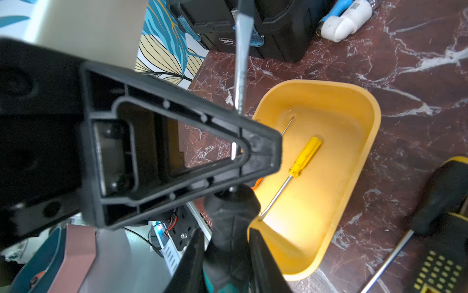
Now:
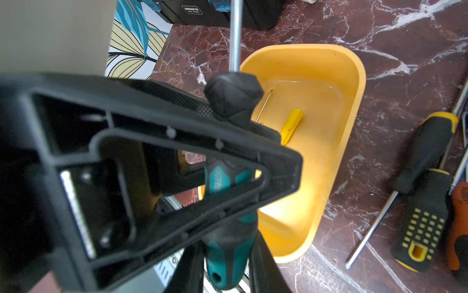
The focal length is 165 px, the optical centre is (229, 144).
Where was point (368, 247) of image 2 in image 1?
[380, 284]
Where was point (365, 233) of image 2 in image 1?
[377, 269]
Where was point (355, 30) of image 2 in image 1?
[378, 69]
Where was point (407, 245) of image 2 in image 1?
[419, 287]
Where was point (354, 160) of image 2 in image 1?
[370, 193]
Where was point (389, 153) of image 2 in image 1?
[407, 191]
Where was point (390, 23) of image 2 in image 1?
[414, 65]
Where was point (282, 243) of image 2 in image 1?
[290, 262]
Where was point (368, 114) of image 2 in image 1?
[386, 149]
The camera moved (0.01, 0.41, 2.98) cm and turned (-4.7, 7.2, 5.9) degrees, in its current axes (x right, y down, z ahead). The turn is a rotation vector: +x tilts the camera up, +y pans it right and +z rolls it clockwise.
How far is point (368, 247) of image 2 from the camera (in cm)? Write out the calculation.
Match in image 1: (380, 284)
Lens distortion: small, but non-square pixels can throw off triangulation
Depth ≈ 19.0 cm
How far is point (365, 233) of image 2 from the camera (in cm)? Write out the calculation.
Match in image 1: (377, 269)
Lens distortion: small, but non-square pixels can throw off triangulation
Depth ≈ 19.2 cm
